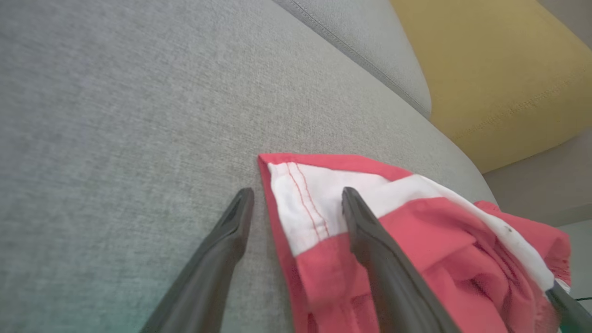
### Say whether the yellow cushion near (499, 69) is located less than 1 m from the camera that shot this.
yep

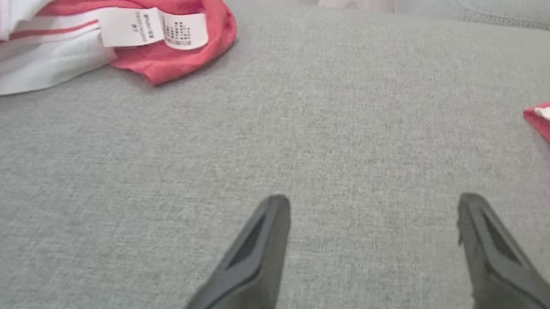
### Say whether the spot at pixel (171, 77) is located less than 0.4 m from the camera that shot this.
yep

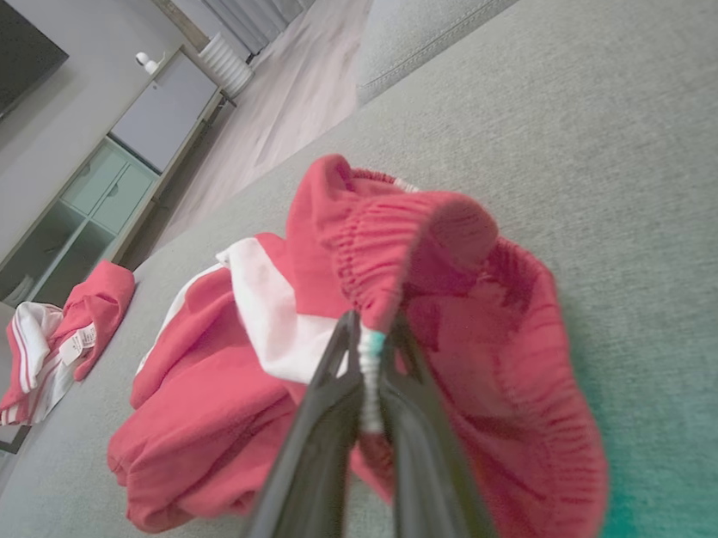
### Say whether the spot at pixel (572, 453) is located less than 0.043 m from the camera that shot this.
nope

